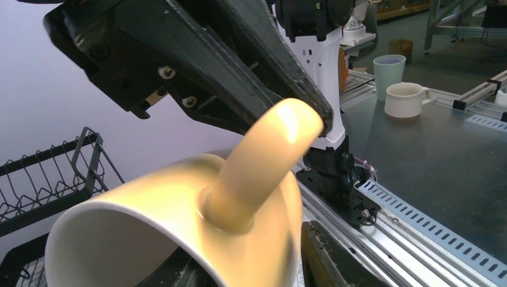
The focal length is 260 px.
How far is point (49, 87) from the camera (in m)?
0.518
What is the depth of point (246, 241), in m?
0.071
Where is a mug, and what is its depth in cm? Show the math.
Location: (409, 95)
Endpoints: (408, 119), (411, 83)
Apparent span = √((411 - 408)² + (119 - 83)²) = 36 px
Actual span ≈ 10.3 cm
Distance from the camera = focal length × actual span / apparent span = 260 × 10.3 / 36 = 74.4 cm
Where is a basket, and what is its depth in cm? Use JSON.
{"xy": [58, 174], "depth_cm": 58.9}
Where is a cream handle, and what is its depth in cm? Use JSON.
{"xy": [280, 137], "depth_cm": 5.9}
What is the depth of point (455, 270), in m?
0.384
